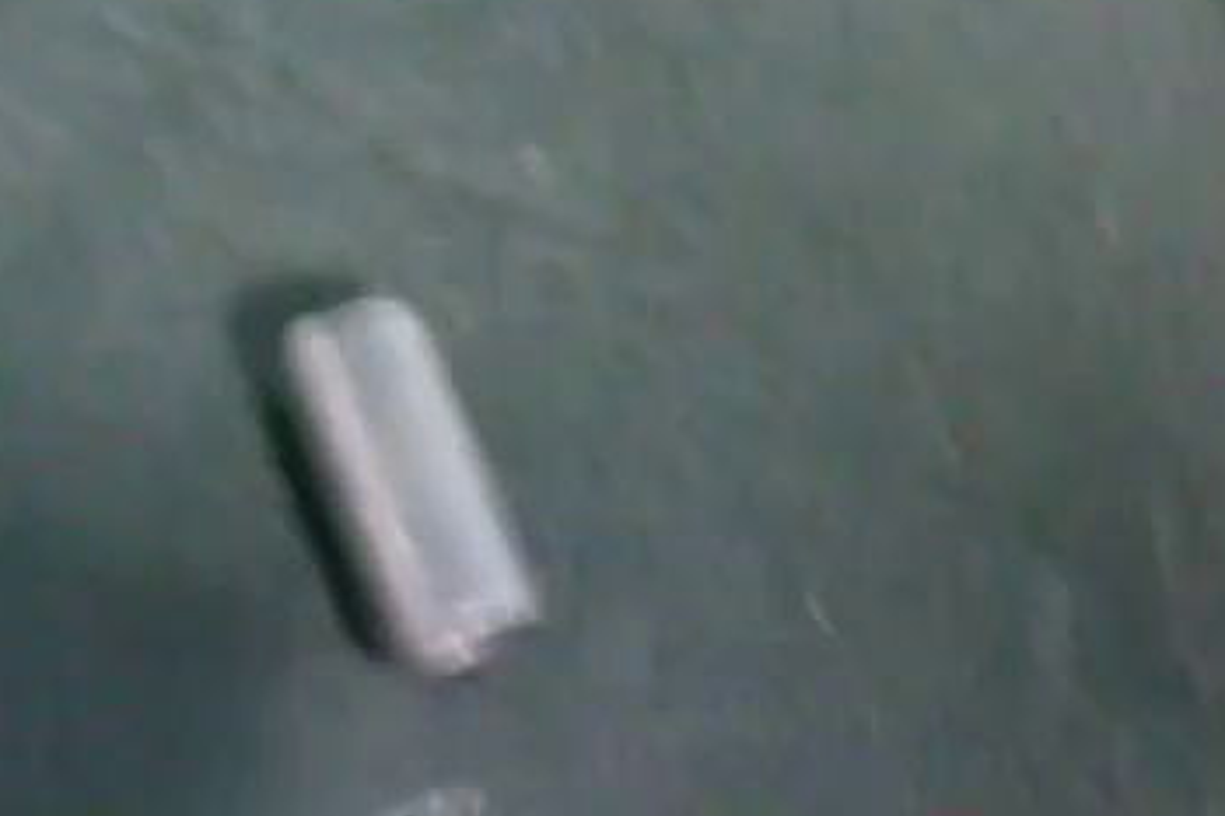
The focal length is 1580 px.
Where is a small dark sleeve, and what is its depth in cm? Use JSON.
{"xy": [411, 481], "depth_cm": 15.2}
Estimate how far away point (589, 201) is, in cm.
18.1
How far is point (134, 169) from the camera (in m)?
0.166
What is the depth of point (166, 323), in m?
0.162
